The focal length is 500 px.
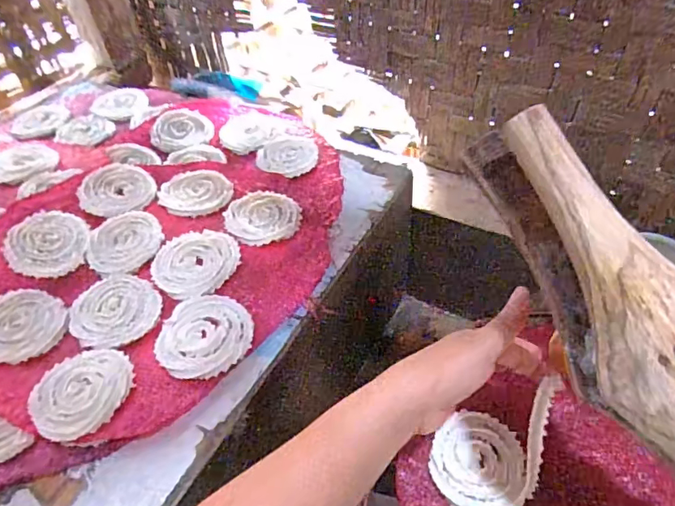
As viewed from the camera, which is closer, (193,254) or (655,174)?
(193,254)

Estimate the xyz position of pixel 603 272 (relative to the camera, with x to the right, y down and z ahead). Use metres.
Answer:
(0.127, 0.009, 0.240)

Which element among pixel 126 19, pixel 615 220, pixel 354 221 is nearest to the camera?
pixel 615 220

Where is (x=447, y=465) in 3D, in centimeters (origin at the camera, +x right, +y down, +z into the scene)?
(8.6, 16.6, 39.6)

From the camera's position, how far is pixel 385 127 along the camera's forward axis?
0.928 m

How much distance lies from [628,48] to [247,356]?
537 millimetres

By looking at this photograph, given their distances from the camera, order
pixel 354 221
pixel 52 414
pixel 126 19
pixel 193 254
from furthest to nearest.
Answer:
pixel 126 19 > pixel 354 221 > pixel 193 254 > pixel 52 414

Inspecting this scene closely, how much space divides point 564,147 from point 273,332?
291 mm

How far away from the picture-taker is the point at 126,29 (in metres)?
0.986

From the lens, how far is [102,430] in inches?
15.44

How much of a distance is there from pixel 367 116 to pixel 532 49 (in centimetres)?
36.4

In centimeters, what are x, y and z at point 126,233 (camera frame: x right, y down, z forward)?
(-22.1, -2.0, 52.6)

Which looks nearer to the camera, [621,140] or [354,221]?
[354,221]

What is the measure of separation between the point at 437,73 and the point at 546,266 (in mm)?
532

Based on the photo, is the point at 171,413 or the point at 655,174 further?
the point at 655,174

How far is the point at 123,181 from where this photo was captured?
1.893ft

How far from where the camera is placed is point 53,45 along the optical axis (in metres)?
0.974

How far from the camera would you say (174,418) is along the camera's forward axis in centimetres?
40.3

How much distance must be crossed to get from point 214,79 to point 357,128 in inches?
12.86

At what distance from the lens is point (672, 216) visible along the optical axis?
0.680 meters

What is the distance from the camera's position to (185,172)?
1.975 feet

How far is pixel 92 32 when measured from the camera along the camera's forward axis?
96.6cm

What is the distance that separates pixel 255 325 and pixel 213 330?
1.46 inches
